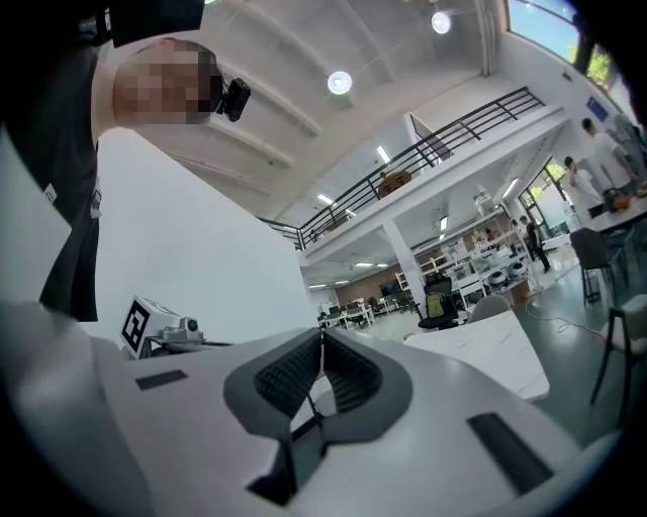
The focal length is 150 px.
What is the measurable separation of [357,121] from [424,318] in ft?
16.997

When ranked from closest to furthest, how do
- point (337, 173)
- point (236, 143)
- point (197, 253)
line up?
point (197, 253) → point (236, 143) → point (337, 173)

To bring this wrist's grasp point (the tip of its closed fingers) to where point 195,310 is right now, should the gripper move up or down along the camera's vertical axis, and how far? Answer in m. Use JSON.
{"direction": "down", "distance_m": 0.317}

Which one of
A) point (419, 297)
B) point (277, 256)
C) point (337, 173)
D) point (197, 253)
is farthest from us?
point (337, 173)

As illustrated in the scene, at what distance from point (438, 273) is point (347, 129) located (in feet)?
14.887

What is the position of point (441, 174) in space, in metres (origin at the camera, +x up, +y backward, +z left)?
(1.505, -2.242, -2.160)

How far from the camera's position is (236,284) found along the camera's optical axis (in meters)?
1.110

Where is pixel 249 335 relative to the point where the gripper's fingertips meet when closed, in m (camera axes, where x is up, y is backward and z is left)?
(-0.577, -0.904, 0.586)

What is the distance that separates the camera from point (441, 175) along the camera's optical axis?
2258mm

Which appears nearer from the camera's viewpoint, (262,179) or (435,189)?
(435,189)

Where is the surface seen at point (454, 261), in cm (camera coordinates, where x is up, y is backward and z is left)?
(-12.0, -215.8, -221.4)

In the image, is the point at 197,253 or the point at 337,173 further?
the point at 337,173

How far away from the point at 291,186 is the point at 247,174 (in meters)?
1.728

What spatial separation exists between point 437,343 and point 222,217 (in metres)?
1.918

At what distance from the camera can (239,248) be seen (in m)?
1.278

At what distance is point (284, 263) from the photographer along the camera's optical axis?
5.670 feet

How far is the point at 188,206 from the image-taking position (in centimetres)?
98.0

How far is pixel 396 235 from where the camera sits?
279.6 cm

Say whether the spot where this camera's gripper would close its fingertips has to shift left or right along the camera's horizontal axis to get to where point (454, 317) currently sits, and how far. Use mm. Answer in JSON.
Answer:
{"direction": "right", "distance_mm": 1753}

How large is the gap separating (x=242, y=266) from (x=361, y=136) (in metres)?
4.583

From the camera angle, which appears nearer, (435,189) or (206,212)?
(206,212)

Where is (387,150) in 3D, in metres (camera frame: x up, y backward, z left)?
(3.684, -4.567, -2.189)

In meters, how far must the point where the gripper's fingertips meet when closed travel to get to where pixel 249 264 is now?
1.394

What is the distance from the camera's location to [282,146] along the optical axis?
436.6cm

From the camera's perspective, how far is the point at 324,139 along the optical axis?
4.207 meters

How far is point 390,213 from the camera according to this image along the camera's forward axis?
291.5cm

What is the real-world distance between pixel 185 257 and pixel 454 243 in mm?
3534
